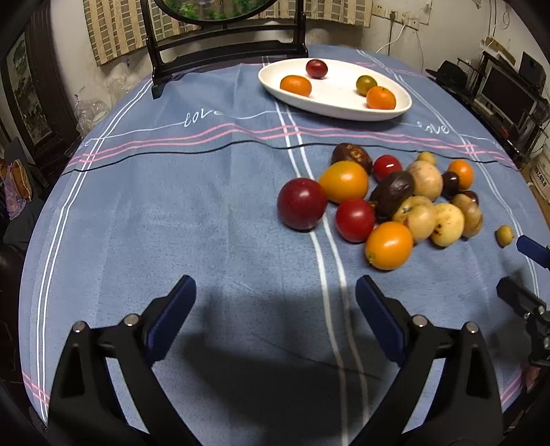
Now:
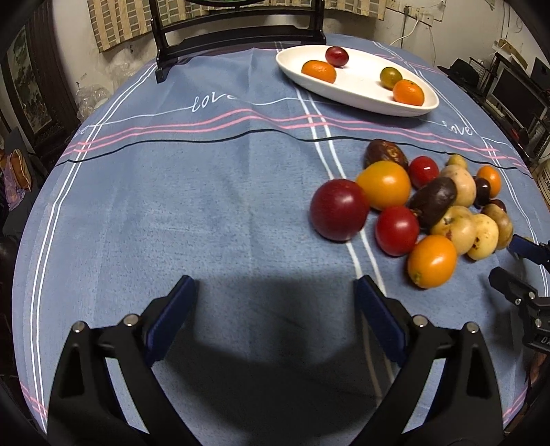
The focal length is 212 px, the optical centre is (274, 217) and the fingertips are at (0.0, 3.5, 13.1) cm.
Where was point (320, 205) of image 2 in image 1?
[283, 200]
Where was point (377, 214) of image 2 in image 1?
[336, 207]
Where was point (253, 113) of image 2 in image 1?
[235, 126]
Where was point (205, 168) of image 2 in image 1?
[195, 175]
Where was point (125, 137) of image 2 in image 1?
[126, 150]
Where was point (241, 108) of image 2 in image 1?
[225, 123]
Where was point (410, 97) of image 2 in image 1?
[382, 102]
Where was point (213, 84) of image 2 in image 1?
[203, 101]
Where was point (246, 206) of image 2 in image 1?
[226, 204]
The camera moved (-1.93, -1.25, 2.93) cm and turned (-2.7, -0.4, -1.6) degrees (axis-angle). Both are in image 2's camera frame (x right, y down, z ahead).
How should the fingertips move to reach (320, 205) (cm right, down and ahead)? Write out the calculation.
Match in image 1: (283, 200)
Lens distortion: small
Without the rotation = (283, 200) rotated by (2.7, 0.4, 1.6) degrees = (285, 190)
Shift in x = 285 - 320 = -35 px
Pixels from centre = 285 - 274 = 11 px
Depth = (focal length · move right - pixels from centre · move ahead) / shift = (212 · (-1.93) - 11 · 2.93) / (-35) = (-409.16 - 32.23) / (-35) = -441.39 / (-35) = 12.6 cm
Right of the camera = (x - centre x) · depth / focal length = (320 - 274) · 12.6 / 212 = 2.7 cm
Down from the camera = (y - centre y) · depth / focal length = (205 - 217) · 12.6 / 212 = -0.7 cm
Offset = (right, down, depth) - fingertips = (2.7, -0.7, 12.6) - (0.0, 3.5, 13.1) = (2.7, -4.2, -0.5) cm
If I closed now, would that point be between the fingertips? no
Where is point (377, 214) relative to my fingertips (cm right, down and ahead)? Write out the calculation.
Match in image 1: (336, 207)
Lens distortion: too large to triangulate
Depth by eye ≈ 14.5 cm
Right of the camera ≈ 7.7 cm
Down from the camera ≈ -0.2 cm
Offset = (right, down, depth) - fingertips = (7.7, -0.2, 14.5) - (0.0, 3.5, 13.1) = (7.7, -3.7, 1.4) cm
If I closed now, would that point be between the fingertips? no
